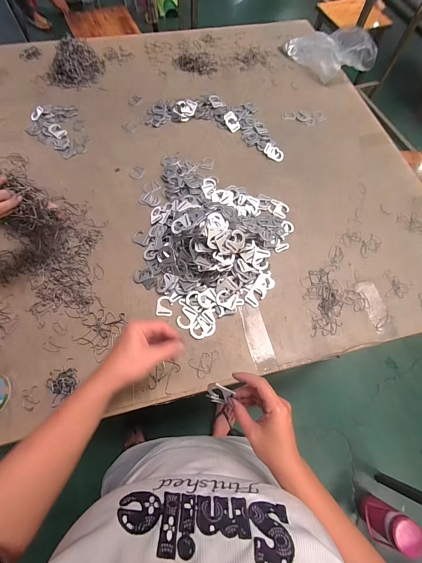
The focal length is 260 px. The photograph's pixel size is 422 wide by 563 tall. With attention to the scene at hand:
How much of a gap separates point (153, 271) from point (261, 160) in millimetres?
440

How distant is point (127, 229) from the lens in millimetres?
619

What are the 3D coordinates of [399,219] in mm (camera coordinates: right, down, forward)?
(488, -161, 665)

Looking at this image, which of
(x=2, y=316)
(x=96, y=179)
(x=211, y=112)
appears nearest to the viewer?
(x=2, y=316)

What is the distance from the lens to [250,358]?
51.6 cm

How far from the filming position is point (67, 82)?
0.809m

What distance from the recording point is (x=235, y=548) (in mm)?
214

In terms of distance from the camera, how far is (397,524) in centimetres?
87.5

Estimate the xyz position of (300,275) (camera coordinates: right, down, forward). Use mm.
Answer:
(205, -13, 591)

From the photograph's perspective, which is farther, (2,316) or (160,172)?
(160,172)

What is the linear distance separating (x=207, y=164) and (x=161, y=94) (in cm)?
32.1

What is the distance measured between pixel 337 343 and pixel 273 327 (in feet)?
0.434

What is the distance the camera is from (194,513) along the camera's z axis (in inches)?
9.22

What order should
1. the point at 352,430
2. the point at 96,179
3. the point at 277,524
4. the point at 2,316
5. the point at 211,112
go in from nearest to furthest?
the point at 277,524, the point at 2,316, the point at 96,179, the point at 211,112, the point at 352,430

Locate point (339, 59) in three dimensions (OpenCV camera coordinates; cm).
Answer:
(40.8, -70.6, 82.1)

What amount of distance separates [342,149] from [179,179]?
488 mm

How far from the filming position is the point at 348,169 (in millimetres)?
716

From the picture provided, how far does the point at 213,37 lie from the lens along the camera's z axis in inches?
36.89

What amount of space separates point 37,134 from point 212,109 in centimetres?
51.0

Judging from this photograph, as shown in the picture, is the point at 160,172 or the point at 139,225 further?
the point at 160,172

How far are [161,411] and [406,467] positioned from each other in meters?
1.093

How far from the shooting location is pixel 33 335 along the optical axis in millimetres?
519
